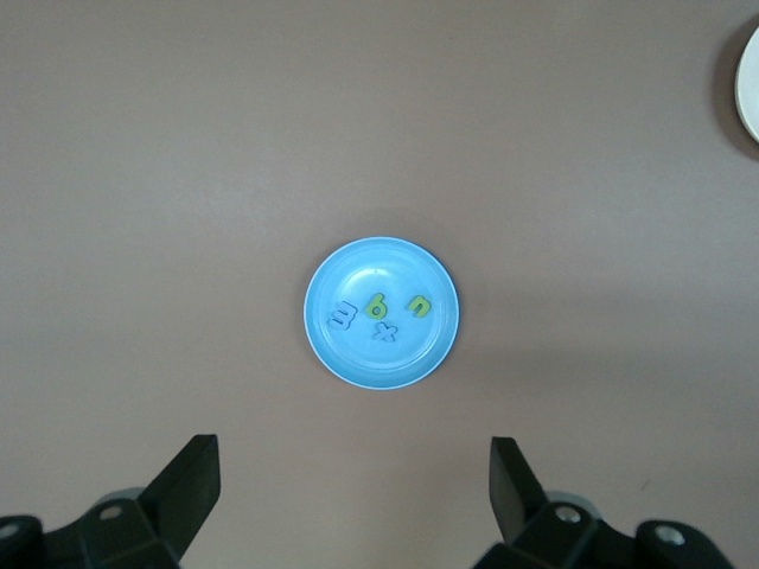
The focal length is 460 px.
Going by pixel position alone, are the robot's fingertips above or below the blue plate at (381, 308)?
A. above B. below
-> B. below
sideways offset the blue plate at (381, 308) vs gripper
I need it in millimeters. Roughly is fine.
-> 7mm to the right
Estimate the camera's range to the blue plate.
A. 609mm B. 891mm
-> A. 609mm
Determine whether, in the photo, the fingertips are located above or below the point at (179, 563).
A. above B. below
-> A. above
